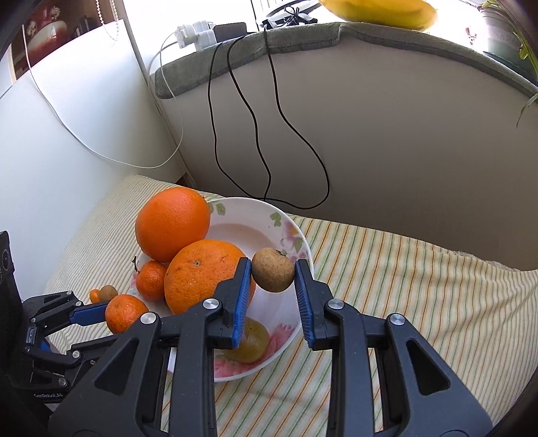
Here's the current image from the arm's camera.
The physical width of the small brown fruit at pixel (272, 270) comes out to 27 millimeters.
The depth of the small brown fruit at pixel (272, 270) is 109 millimeters.
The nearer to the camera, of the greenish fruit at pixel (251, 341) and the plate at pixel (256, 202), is the greenish fruit.
